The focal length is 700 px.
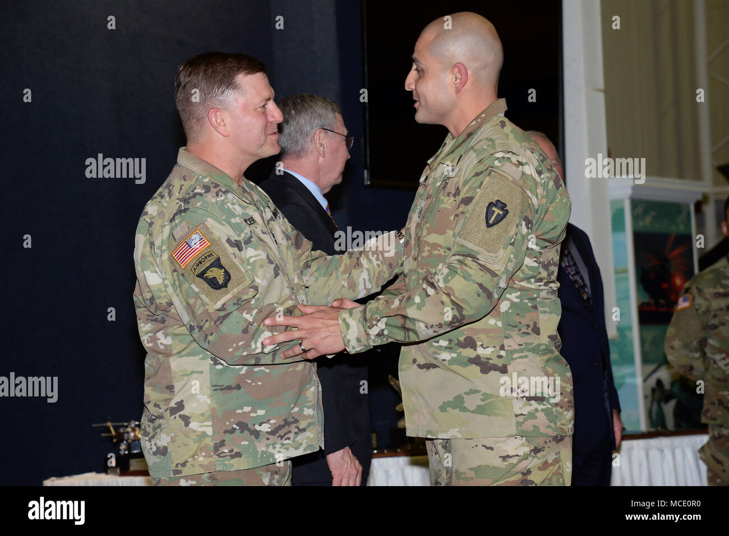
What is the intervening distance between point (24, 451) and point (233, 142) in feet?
5.98

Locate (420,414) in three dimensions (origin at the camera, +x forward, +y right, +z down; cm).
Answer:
(177, 14, 37)

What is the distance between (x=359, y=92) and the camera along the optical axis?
12.6ft

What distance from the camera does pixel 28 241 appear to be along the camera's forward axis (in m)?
2.96

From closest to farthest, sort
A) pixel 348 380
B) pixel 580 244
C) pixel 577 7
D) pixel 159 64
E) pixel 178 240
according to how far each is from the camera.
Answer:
pixel 178 240
pixel 348 380
pixel 580 244
pixel 159 64
pixel 577 7

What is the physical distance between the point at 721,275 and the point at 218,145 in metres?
2.57

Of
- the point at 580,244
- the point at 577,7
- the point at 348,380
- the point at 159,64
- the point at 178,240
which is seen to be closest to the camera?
the point at 178,240

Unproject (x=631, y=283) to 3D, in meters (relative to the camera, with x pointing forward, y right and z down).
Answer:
(5.19, 1.96, 0.12)

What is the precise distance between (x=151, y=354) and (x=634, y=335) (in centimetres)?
428

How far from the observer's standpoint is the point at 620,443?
3.11 metres

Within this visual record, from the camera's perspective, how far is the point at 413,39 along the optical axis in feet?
13.0

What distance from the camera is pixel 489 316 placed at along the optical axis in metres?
1.72

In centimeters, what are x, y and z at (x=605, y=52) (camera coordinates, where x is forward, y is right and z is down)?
(528, 181, -161)

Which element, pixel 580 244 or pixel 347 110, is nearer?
pixel 580 244

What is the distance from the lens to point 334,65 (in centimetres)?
377

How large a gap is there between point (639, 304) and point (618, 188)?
88cm

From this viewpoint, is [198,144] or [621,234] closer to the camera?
[198,144]

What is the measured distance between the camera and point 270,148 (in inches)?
76.4

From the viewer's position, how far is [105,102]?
3232mm

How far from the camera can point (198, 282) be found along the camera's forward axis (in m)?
1.62

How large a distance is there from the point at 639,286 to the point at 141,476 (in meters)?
3.89

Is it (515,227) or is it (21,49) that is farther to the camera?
(21,49)

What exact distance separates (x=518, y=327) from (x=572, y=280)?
3.71 ft
